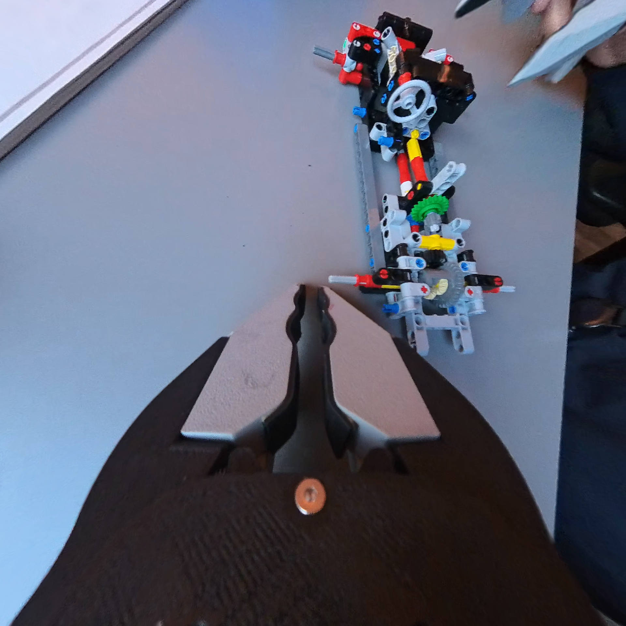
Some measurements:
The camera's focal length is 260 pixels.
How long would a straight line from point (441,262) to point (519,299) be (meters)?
0.095 meters.

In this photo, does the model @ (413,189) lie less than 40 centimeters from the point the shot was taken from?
Yes.

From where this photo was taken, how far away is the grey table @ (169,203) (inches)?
5.7 inches.

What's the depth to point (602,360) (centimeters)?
19.9 centimeters.

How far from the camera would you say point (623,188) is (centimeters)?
33.3 centimeters.

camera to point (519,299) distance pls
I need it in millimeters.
205 millimeters.

